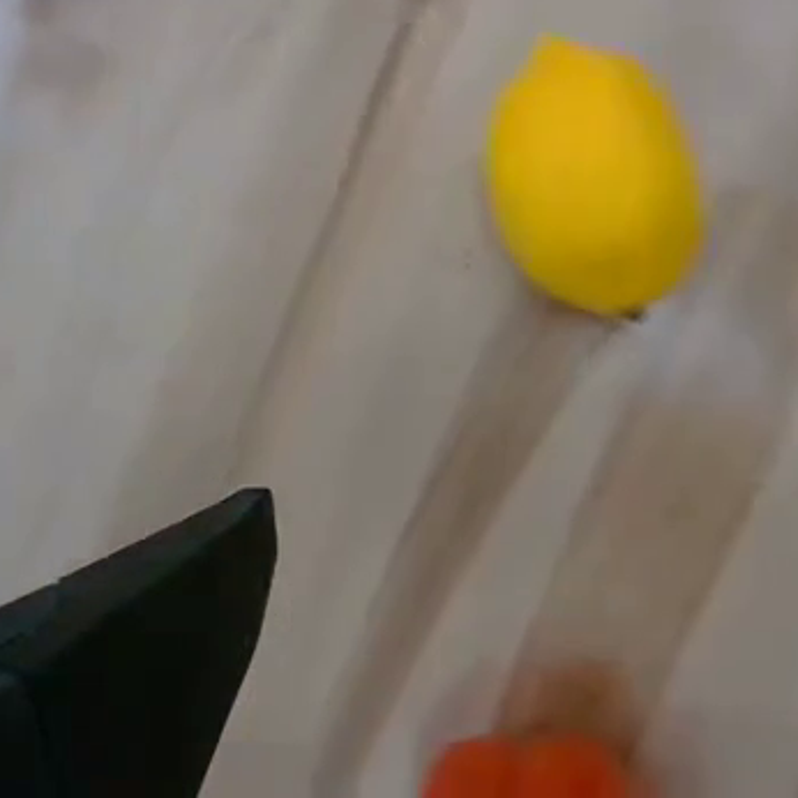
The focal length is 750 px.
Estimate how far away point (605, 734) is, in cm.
21.4
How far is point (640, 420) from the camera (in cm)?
21.3
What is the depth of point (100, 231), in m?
0.227
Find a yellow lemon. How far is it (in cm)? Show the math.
Pixel: (593, 174)
Edges: (543, 37), (635, 311)
Size in pixels = √((635 - 543)² + (311 - 37)²) = 289 px
True size ≈ 7.1 cm
Depth = focal length · true size / size in pixels = 750 · 7.1 / 289 = 18.4 cm
